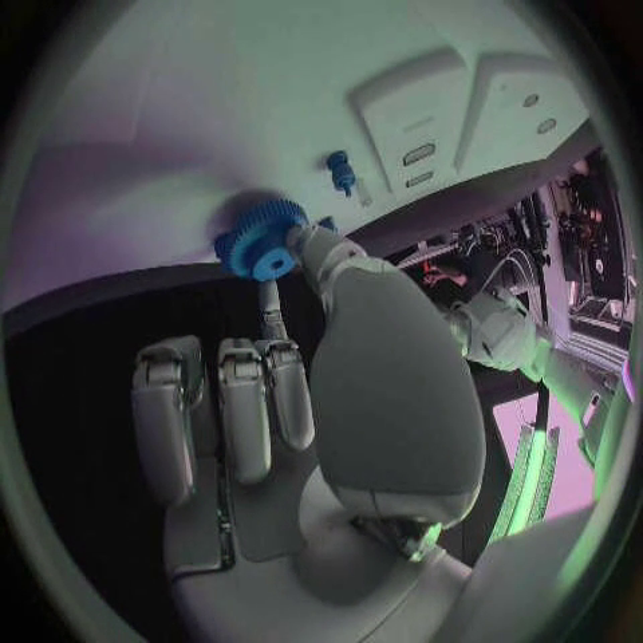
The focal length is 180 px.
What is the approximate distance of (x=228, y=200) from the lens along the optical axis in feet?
0.309

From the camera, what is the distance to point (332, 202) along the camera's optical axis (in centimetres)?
14.7

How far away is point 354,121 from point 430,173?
3.64 inches

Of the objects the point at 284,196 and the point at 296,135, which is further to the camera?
the point at 284,196

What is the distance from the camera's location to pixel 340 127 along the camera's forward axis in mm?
71

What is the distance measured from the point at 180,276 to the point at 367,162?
0.661ft

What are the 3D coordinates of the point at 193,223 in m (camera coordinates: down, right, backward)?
(-0.052, -0.081, -0.097)

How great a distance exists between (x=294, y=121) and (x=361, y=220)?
0.160 meters

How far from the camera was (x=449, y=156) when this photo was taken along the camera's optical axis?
0.093 meters

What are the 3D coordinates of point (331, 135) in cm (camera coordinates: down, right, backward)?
(-7.7, 0.8, -7.5)

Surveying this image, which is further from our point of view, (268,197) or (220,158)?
(268,197)

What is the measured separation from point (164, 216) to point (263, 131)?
0.225 ft

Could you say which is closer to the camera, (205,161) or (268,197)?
(205,161)

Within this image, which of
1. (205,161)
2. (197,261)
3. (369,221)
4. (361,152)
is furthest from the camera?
(369,221)

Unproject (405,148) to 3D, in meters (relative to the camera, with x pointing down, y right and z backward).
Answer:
(-0.085, 0.054, -0.083)

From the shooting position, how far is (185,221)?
0.299 ft

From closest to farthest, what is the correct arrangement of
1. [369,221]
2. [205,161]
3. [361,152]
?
[205,161], [361,152], [369,221]

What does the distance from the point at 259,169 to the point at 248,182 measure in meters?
0.010

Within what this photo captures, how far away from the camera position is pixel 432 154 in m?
0.091

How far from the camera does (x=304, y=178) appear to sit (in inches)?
4.09

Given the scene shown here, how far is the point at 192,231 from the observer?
10.3cm

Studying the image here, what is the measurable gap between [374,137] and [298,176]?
50 mm

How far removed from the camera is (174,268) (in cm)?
13.9
